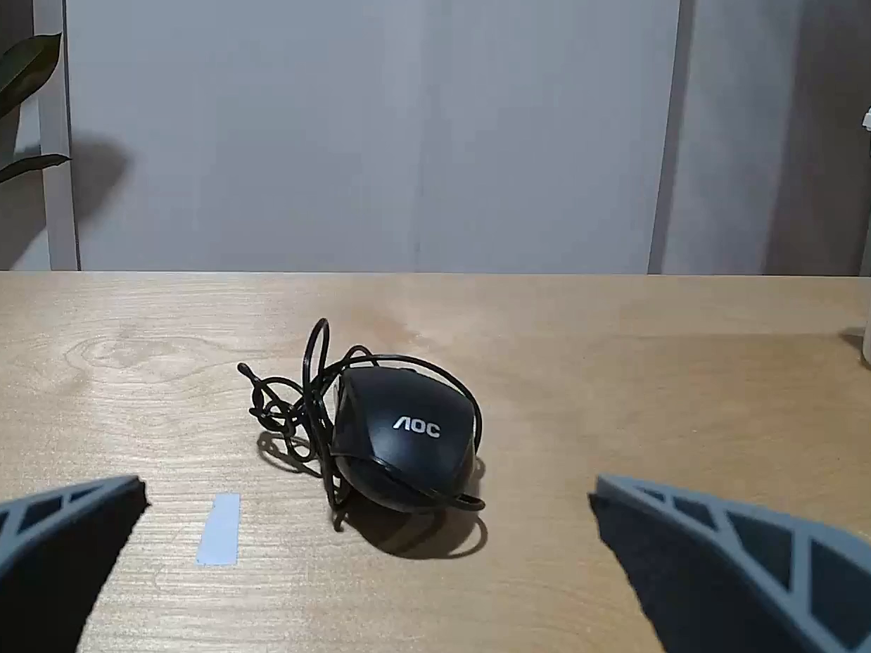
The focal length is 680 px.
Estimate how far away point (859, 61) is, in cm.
167.1
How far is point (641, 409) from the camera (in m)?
0.358
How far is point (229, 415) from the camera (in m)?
0.341
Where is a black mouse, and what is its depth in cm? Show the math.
Pixel: (405, 431)
Edge pixels: (332, 438), (475, 438)
Span in the image = 475 - 332 = 143 px
Actual span ≈ 5.3 cm
Distance = focal length * actual span / span in the image = 680 * 5.3 / 143 = 25.2 cm
